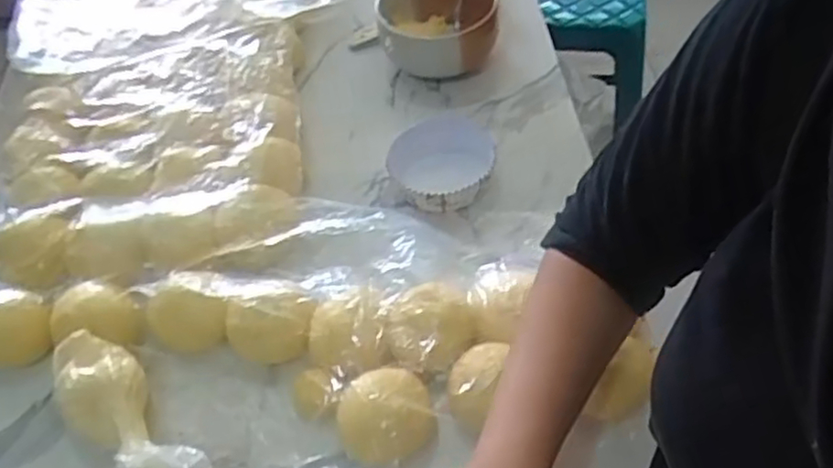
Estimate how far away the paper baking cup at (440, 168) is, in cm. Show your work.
Opposite edges: (385, 161), (495, 160)
Actual size ≈ 10.8 cm
Size in pixels = √((495 − 385)² + (161 − 160)²) = 110 px
Focal length ≈ 700 px
Depth = focal length × actual size ÷ size in pixels = 700 × 10.8 ÷ 110 = 68.7 cm
